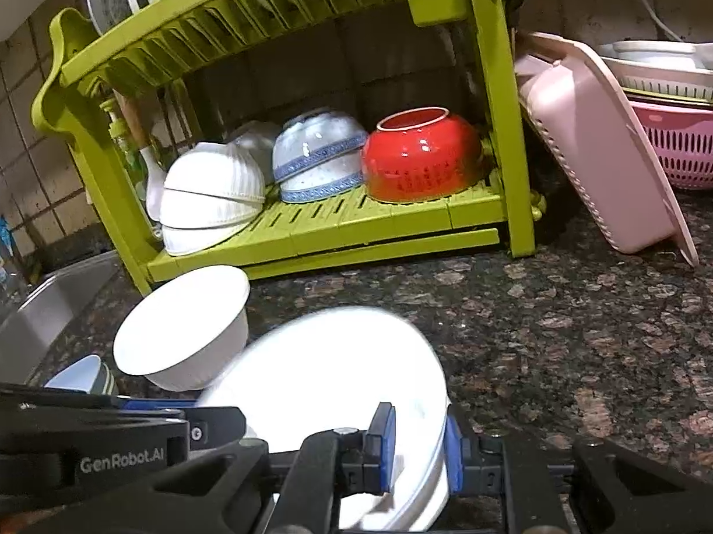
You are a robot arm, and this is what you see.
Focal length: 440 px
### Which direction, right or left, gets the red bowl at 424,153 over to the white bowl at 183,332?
Left

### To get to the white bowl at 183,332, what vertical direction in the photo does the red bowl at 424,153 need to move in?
Down

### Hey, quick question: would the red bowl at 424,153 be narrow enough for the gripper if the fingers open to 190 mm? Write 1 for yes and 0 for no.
1

